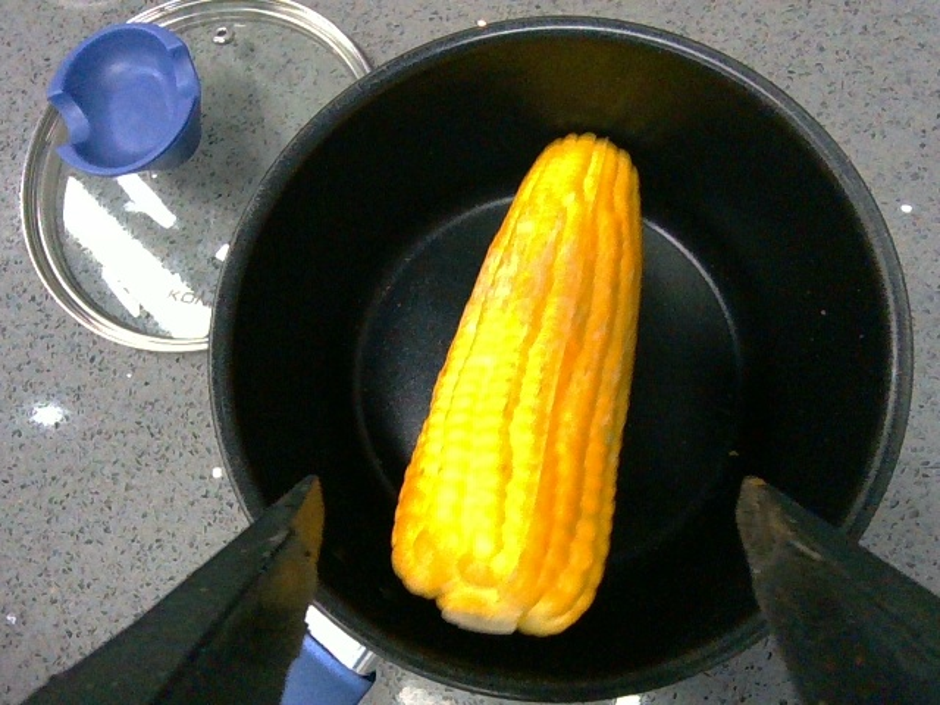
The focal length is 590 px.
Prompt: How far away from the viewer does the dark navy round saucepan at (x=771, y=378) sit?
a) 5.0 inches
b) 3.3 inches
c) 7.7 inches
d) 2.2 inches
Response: c)

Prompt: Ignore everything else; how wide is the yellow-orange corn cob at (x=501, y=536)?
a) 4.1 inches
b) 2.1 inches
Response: b)

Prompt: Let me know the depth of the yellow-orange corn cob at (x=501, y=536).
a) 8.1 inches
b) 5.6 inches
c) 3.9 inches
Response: b)

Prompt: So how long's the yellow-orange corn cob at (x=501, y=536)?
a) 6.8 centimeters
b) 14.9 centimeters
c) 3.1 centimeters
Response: b)

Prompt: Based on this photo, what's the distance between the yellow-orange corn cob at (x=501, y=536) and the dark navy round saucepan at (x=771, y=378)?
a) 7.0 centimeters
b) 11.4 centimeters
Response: b)

